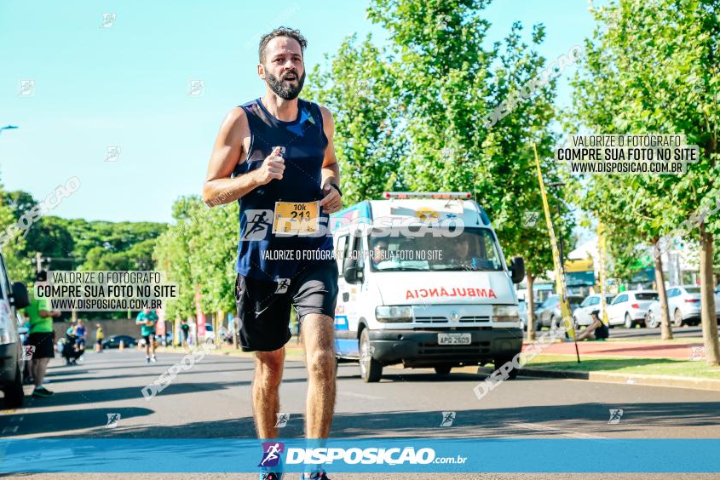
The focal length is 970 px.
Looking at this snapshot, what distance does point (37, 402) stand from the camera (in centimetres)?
1460

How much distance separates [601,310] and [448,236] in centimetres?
2645

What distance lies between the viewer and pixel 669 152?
13.8 m

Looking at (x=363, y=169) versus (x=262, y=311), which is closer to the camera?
(x=262, y=311)

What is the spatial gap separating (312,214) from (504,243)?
1980cm

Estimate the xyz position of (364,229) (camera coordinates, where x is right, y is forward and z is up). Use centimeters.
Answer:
(7, 1541, 17)

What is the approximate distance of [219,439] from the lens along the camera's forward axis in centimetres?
830

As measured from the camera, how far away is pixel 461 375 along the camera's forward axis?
1754cm

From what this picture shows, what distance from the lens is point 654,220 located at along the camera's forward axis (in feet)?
47.9

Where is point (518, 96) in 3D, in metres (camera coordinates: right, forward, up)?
(3.66, 22.37, 3.32)

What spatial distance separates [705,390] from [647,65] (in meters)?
5.33

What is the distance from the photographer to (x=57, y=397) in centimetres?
1592

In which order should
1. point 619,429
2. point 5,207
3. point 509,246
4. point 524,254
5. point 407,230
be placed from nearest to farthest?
1. point 619,429
2. point 407,230
3. point 509,246
4. point 524,254
5. point 5,207

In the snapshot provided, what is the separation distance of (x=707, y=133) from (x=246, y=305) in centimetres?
1069

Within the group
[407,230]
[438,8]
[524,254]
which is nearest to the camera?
[407,230]

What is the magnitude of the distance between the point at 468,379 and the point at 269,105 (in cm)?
1194

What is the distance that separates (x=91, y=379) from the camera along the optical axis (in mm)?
22851

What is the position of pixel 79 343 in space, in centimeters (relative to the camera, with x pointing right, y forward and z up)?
(-1383, 4774, -511)

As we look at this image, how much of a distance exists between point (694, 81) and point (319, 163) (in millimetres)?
9779

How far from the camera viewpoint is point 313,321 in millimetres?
4714

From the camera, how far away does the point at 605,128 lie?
2154 centimetres

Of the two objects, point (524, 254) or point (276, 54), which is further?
point (524, 254)

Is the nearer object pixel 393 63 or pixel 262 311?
pixel 262 311
